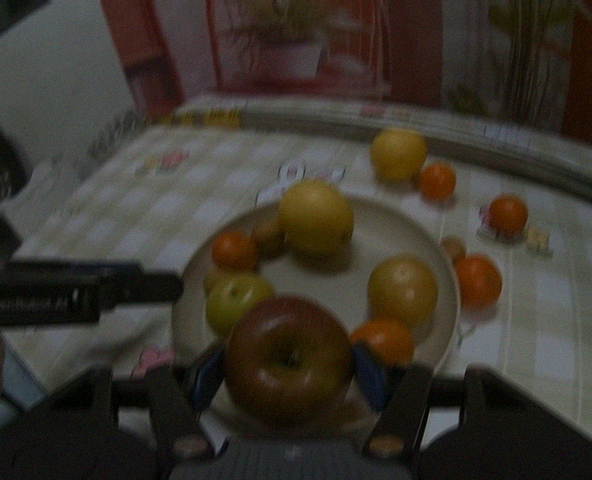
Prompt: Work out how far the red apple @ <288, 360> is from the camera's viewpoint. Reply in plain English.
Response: Estimated at 12.3 cm.

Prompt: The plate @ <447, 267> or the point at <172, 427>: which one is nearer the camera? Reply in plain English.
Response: I'd say the point at <172, 427>.

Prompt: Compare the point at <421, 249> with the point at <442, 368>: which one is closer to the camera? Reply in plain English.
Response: Closer: the point at <442, 368>

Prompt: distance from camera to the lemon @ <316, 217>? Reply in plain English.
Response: The camera is 23.3 cm from the lemon @ <316, 217>.

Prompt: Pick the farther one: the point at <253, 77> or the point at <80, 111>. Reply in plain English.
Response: The point at <80, 111> is the farther one.

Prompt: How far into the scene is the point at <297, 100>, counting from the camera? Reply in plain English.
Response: Roughly 54.6 cm.

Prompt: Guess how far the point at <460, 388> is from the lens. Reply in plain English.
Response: Its depth is about 8.1 cm.

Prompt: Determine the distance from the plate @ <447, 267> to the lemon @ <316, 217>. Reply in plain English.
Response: About 9.7 cm.

